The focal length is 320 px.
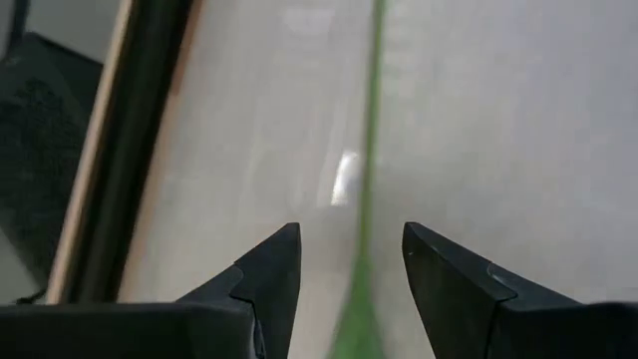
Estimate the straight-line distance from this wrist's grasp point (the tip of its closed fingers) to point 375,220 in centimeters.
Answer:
4.2

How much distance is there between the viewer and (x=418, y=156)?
14.7cm

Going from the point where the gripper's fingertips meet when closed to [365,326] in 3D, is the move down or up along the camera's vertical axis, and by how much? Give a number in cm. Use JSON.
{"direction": "down", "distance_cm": 4.7}

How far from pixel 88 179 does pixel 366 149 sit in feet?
0.46

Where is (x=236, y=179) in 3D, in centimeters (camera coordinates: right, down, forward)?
(-4.3, -0.1, 16.3)

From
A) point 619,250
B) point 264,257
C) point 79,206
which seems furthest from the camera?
point 79,206

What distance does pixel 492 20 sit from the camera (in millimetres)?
144

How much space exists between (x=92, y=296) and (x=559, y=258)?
22.5cm

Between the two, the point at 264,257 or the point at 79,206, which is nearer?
the point at 264,257

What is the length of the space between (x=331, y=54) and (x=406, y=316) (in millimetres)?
128

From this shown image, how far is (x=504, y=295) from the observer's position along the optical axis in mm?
60

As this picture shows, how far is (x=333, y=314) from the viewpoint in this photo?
0.495 feet

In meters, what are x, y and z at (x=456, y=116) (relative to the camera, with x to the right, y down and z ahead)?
(0.060, -0.030, 0.145)

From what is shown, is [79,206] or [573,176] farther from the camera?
[79,206]

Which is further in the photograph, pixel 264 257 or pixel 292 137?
pixel 292 137

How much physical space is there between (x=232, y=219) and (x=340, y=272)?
0.06 meters

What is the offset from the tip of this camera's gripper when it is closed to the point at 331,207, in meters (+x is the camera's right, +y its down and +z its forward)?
(-0.006, -0.007, 0.044)

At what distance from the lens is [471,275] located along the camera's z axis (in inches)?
2.69

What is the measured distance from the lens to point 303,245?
15.5 centimetres

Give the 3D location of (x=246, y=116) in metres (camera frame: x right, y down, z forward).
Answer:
(-0.038, -0.034, 0.164)

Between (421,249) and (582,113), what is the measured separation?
106 millimetres

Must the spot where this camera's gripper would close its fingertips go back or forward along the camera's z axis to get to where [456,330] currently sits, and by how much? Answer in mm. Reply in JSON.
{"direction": "back", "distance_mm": 37}

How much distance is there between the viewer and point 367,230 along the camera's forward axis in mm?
150

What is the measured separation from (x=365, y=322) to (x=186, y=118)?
0.14 m

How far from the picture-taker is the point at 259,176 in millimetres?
161

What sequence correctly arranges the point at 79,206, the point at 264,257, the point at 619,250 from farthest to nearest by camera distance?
the point at 79,206, the point at 619,250, the point at 264,257

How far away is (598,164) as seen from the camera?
133mm
